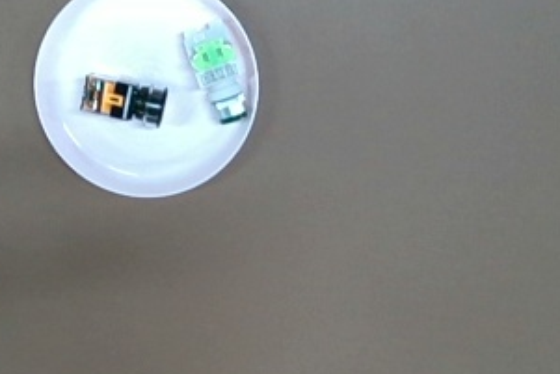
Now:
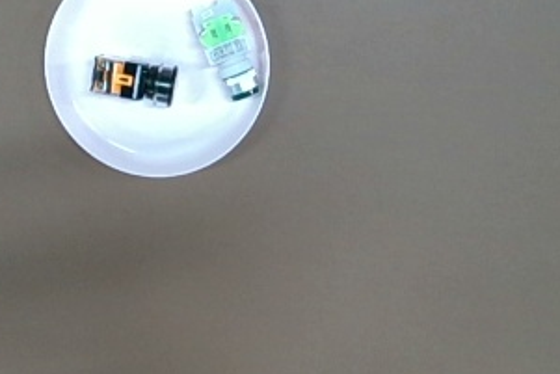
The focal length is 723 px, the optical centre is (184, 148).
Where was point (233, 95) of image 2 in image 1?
[221, 119]
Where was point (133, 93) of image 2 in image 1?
[122, 114]
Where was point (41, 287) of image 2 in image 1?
[21, 303]
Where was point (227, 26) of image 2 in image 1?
[219, 51]
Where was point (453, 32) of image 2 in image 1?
[437, 64]
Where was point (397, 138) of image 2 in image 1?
[380, 165]
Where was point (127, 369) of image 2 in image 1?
out of view
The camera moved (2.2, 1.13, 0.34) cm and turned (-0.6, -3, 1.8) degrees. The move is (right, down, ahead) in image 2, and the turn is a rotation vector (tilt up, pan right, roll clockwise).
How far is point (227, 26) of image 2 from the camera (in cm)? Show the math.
In image 1: (219, 51)
Lens distortion: small
Corrected for the turn = (219, 51) rotated by (0.6, 3, -1.8) degrees = (254, 41)
Shift in x = 254 − 227 = 27 px
Pixels from centre = 254 − 184 = 70 px
Depth = (focal length × move right − pixels from centre × move ahead) ÷ shift = (723 × 2.2 − 70 × 0.34) ÷ 27 = (1590.6 − 23.8) ÷ 27 = 1566.8 ÷ 27 = 58.0 cm
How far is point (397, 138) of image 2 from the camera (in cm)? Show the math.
In image 1: (380, 165)
Lens distortion: small
Corrected for the turn = (380, 165) rotated by (0.6, 3, -1.8) degrees = (422, 151)
Shift in x = 422 − 397 = 25 px
Pixels from centre = 422 − 184 = 238 px
Depth = (focal length × move right − pixels from centre × move ahead) ÷ shift = (723 × 2.2 − 238 × 0.34) ÷ 25 = (1590.6 − 80.92) ÷ 25 = 1509.68 ÷ 25 = 60.4 cm
